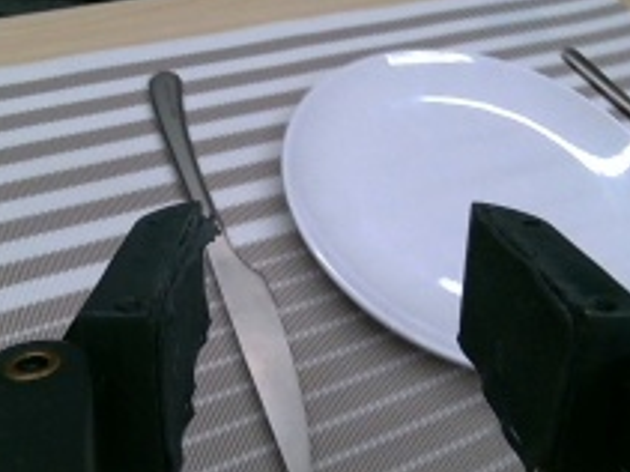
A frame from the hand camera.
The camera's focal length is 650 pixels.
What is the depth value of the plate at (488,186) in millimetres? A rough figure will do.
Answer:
Around 331mm.
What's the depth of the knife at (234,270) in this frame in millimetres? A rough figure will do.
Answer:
The knife at (234,270) sits about 278mm away.
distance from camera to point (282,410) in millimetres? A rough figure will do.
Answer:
It's about 243mm away.
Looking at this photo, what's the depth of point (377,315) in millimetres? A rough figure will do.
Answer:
The camera is 260mm from point (377,315).
